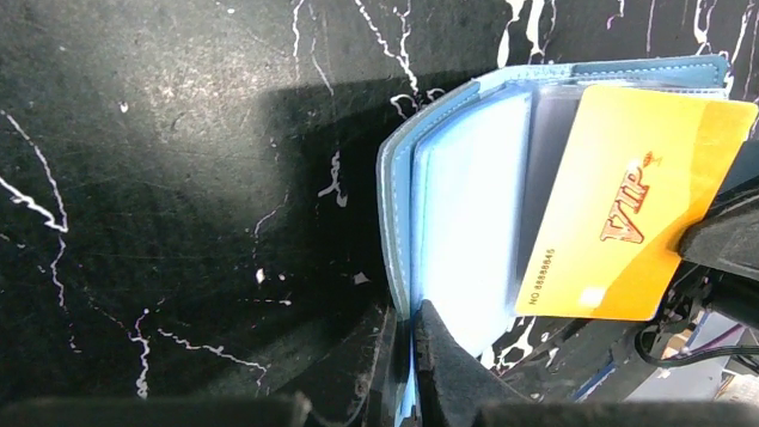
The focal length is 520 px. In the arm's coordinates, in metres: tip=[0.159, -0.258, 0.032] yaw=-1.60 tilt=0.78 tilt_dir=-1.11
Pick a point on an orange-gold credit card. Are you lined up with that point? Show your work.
Orange-gold credit card: at (654, 140)
Spot straight below the gripper: (364, 280)
Offset right in the image ≈ 0.081 m
Offset up in the image ≈ 0.039 m
Image right, in the arm's axes = (cos(yaw), sin(yaw)) = (cos(-1.60), sin(-1.60)) = (-0.029, -1.000)
Image up, in the arm's axes = (-sin(yaw), cos(yaw)) = (1.000, -0.029)
Move = offset right × image right + offset up × image up = 0.081 × (-0.029, -1.000) + 0.039 × (1.000, -0.029) = (0.037, -0.082) m
Goal = tip + move = (0.159, -0.258) + (0.037, -0.082) = (0.196, -0.340) m
Length of the move = √(0.037² + (-0.082)²) = 0.090 m
Lined up (within 0.02 m)? 0.090 ≥ 0.02, so no
